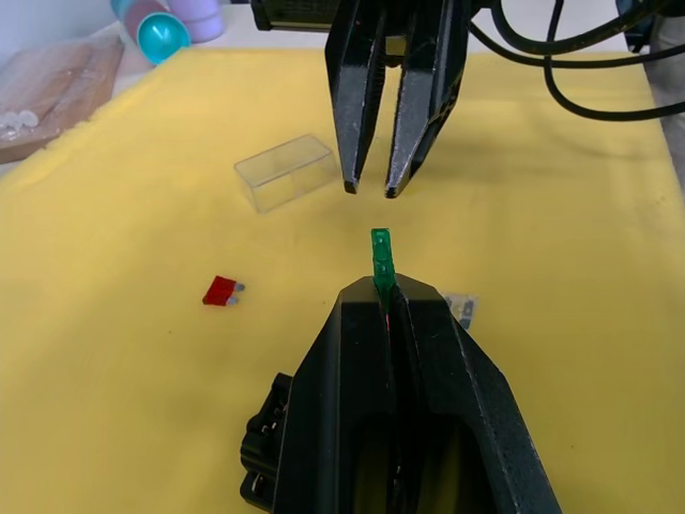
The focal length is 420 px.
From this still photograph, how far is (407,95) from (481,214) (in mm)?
172

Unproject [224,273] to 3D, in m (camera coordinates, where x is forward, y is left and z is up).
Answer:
(0.248, 0.070, -0.011)

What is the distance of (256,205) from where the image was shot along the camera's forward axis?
0.286m

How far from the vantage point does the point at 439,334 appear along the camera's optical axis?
6.9 cm

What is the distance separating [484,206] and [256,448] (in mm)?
190

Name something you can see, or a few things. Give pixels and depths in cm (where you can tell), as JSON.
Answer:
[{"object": "green fuse", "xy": [382, 257], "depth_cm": 9.1}, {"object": "clear cover", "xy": [284, 171]}, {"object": "red fuse", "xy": [221, 292], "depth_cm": 23.5}]

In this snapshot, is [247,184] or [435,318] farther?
[247,184]

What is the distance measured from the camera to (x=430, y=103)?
0.097m

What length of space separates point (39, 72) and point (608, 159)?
60.7 centimetres

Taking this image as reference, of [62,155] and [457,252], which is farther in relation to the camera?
[62,155]

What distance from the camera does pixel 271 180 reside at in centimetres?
29.4

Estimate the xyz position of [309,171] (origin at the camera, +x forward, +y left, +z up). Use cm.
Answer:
(30.0, 2.4, 5.9)

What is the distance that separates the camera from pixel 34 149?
41.3cm

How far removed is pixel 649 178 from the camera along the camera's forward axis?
0.262 meters

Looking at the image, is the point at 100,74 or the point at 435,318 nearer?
the point at 435,318

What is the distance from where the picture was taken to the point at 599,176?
0.268m

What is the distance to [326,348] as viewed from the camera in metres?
0.072

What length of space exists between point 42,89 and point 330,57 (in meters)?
0.504
